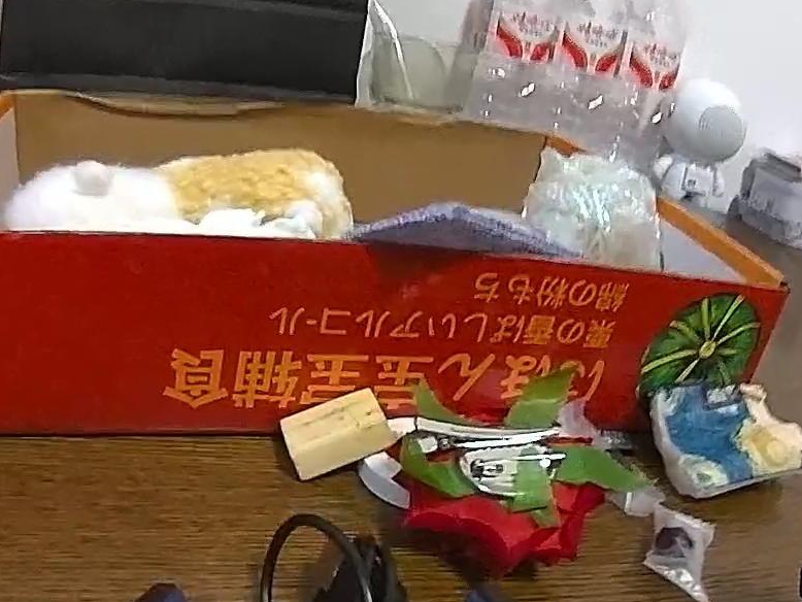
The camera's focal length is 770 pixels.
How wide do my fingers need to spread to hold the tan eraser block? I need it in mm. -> The tan eraser block: about 22 mm.
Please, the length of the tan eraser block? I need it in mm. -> 32 mm or so.
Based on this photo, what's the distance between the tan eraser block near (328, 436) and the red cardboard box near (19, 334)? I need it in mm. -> Approximately 99 mm.
